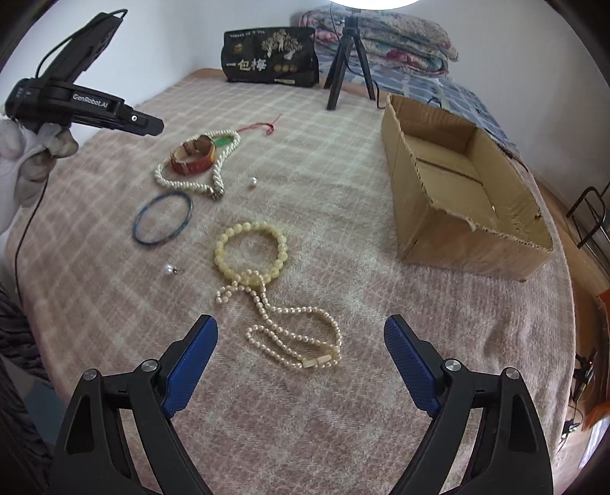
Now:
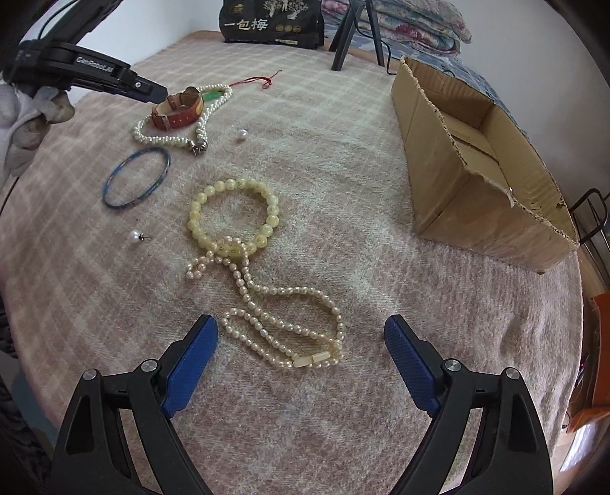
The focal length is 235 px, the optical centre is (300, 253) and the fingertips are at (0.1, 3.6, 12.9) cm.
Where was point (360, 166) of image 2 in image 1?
[353, 205]
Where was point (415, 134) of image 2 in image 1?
[398, 172]
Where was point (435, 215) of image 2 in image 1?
[412, 243]
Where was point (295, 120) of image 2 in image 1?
[297, 166]
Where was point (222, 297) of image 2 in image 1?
[245, 316]
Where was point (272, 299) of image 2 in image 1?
[285, 317]
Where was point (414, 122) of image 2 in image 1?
[397, 161]
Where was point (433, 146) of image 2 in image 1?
[410, 186]
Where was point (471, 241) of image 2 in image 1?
[449, 261]
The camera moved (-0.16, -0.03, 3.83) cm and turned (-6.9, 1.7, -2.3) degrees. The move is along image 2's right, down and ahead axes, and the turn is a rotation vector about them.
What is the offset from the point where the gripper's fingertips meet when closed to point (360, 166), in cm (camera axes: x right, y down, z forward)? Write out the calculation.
Match in image 1: (353, 205)
Lens distortion: too large to triangulate
Depth ~ 17.1 cm
Right of the camera ~ 4.8 cm
Down from the camera ~ -6.8 cm
Offset = (right, down, depth) - fingertips = (4.8, -6.8, 17.1) - (0.1, 3.6, 12.9) = (4.7, -10.4, 4.2) cm
Is that point where the fingertips would close? no
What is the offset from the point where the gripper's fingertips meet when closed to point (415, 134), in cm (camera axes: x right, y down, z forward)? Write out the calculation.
Match in image 1: (398, 172)
Lens distortion: too large to triangulate
Depth ~ 15.3 cm
Right of the camera ~ 9.2 cm
Down from the camera ~ -9.5 cm
Offset = (right, down, depth) - fingertips = (9.2, -9.5, 15.3) - (0.1, 3.6, 12.9) = (9.1, -13.1, 2.4) cm
Is that point where the fingertips would close? no
